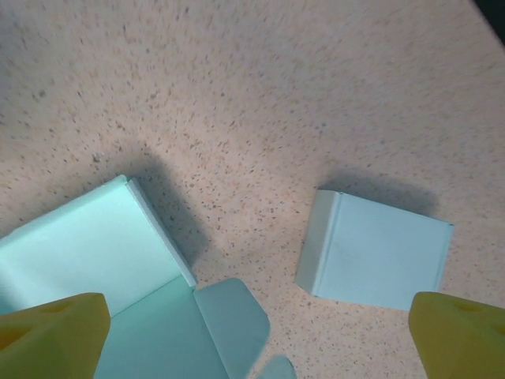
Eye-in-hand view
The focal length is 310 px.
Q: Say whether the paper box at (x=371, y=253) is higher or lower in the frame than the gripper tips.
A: higher
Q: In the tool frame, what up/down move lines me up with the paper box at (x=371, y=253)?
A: down 115mm
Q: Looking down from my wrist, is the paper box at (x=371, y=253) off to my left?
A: no
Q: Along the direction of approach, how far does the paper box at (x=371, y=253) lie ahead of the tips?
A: 178mm
